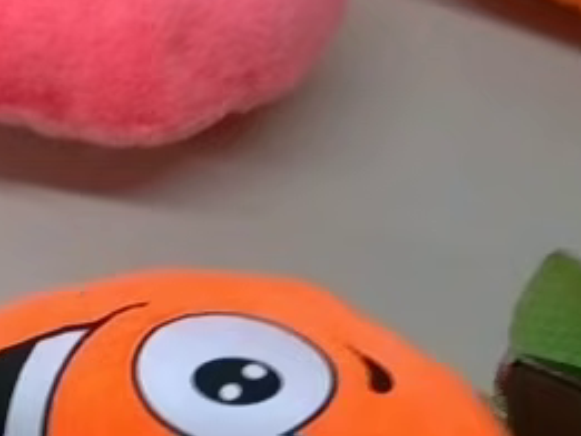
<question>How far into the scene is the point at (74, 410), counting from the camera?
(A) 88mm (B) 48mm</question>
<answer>A</answer>
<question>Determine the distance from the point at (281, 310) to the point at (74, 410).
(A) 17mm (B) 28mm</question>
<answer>B</answer>
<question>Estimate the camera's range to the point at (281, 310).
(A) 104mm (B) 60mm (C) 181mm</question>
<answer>A</answer>
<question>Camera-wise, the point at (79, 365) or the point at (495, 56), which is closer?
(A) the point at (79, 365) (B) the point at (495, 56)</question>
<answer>A</answer>
